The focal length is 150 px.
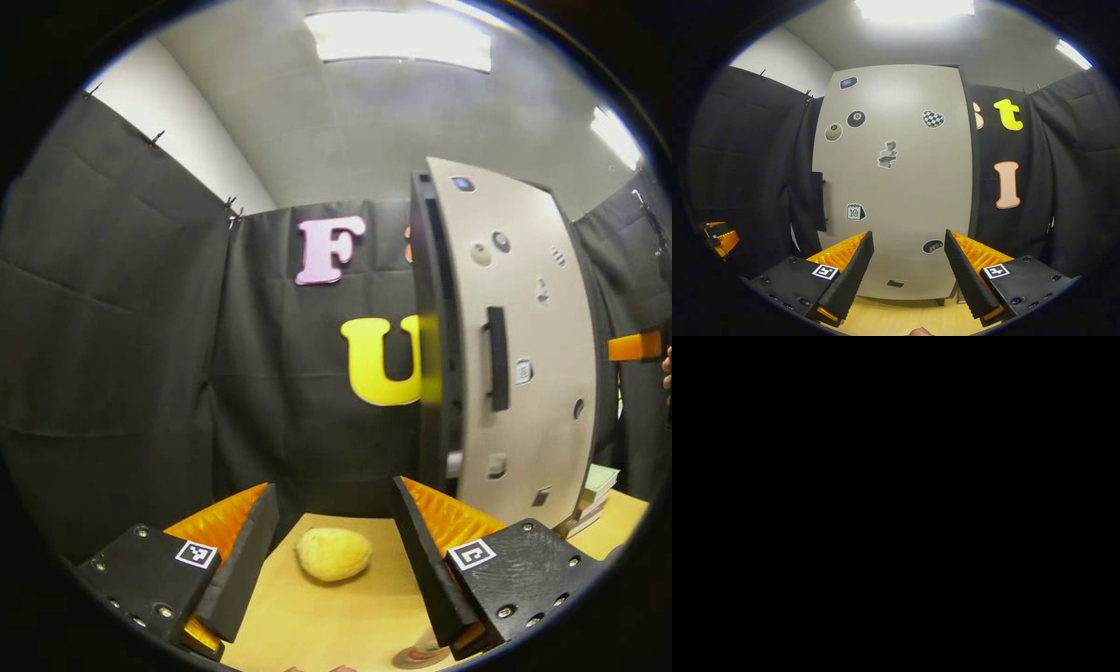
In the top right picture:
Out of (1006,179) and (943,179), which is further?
(1006,179)

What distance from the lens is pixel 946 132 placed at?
33.2 cm

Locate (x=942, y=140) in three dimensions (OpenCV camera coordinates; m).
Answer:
(0.108, -0.073, 0.332)

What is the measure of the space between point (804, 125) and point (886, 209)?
1.164 meters

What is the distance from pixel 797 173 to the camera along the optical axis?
97.2cm

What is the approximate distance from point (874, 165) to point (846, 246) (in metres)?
0.249

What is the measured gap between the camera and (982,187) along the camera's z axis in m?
0.875

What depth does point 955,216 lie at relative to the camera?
31.1 centimetres

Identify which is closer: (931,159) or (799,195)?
(931,159)

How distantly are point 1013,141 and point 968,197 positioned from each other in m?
0.935

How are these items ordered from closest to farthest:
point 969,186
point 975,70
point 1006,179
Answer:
point 969,186 < point 1006,179 < point 975,70

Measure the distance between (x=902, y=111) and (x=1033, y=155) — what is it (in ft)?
3.531

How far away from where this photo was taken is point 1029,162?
77.3 cm

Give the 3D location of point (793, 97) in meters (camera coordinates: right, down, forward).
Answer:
(-1.041, -0.789, 1.065)

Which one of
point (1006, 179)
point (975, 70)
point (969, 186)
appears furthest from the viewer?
point (975, 70)

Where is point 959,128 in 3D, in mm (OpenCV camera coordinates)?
(154, -112, 328)

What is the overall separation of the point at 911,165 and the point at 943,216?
0.507 ft

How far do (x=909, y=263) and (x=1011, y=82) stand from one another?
221.7 cm

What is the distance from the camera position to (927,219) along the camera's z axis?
321mm

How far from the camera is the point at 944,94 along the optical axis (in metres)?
0.335

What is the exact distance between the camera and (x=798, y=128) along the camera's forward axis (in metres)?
1.064

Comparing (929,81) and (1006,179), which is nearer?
(929,81)

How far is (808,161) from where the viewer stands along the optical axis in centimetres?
98.2
